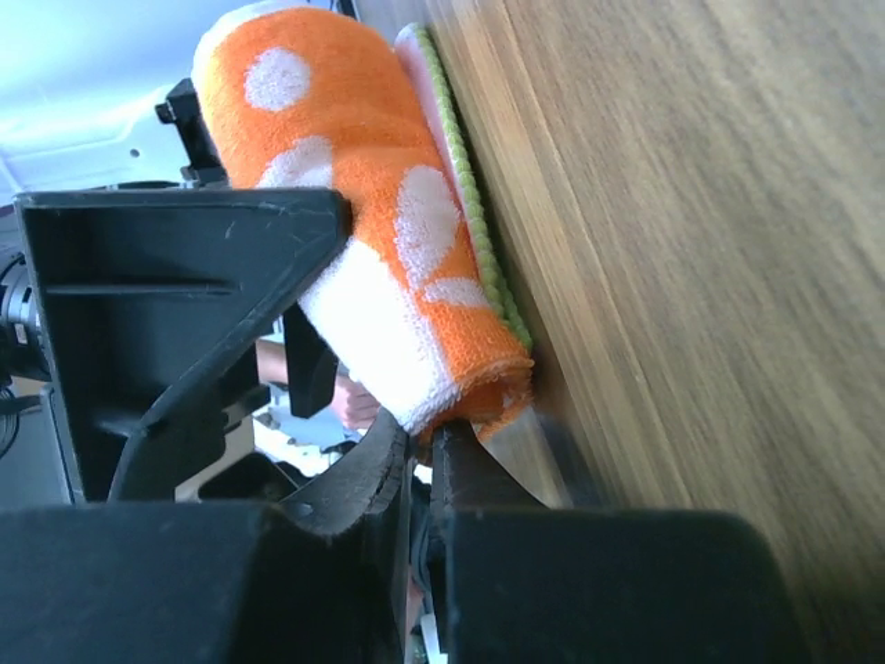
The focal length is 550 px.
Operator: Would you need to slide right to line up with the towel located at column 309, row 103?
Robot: no
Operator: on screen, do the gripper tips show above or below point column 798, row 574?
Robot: above
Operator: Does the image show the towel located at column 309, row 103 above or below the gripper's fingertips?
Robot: above
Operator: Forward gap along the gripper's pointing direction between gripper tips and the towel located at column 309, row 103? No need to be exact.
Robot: 5 centimetres
